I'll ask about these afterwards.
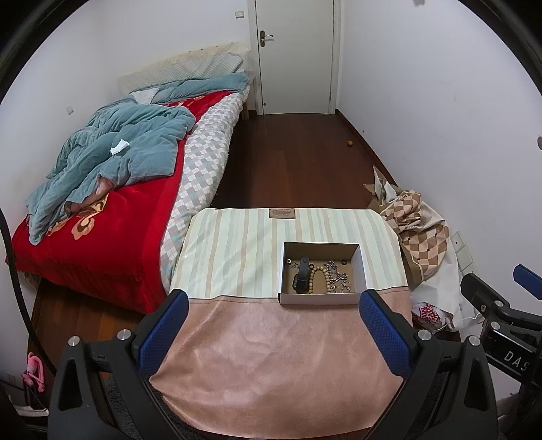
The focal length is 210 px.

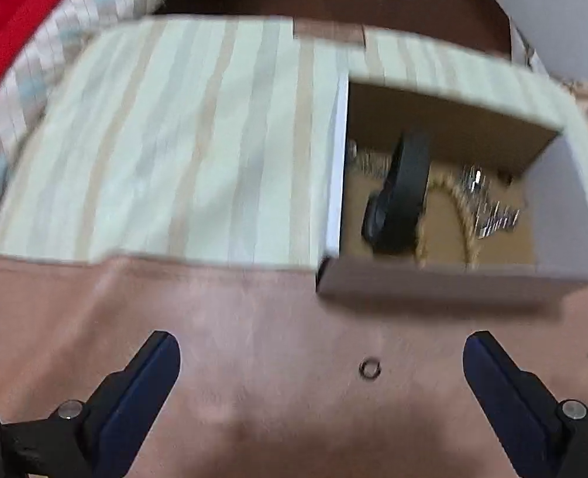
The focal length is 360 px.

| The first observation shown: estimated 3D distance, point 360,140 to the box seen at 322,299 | 178.2 centimetres |
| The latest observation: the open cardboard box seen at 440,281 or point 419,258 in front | the open cardboard box seen at 440,281 |
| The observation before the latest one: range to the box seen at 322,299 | 39.9 centimetres |
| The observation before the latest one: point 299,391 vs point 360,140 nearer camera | point 299,391 |
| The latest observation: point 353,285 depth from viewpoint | 20.2 centimetres |
